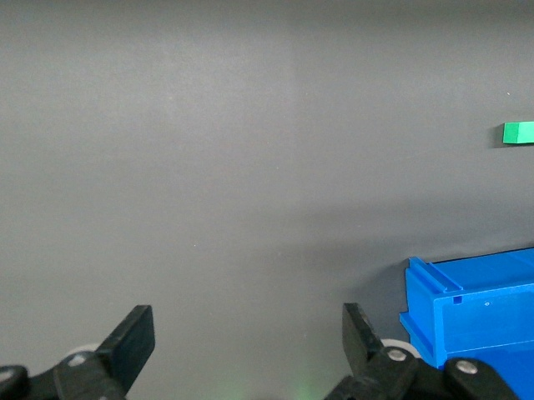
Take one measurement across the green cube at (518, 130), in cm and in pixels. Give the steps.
True size ≈ 3.6 cm
Edge pixels: (518, 122), (518, 143)
Size in pixels = 143 − 122 = 21 px
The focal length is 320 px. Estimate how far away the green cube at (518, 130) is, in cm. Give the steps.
Depth = focal length × true size / size in pixels = 320 × 3.6 / 21 = 54.9 cm
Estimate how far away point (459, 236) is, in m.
0.606
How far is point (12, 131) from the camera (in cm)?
55.6
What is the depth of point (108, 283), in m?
0.619
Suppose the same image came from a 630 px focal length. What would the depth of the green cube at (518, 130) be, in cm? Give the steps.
Depth = focal length × true size / size in pixels = 630 × 3.6 / 21 = 108.0 cm
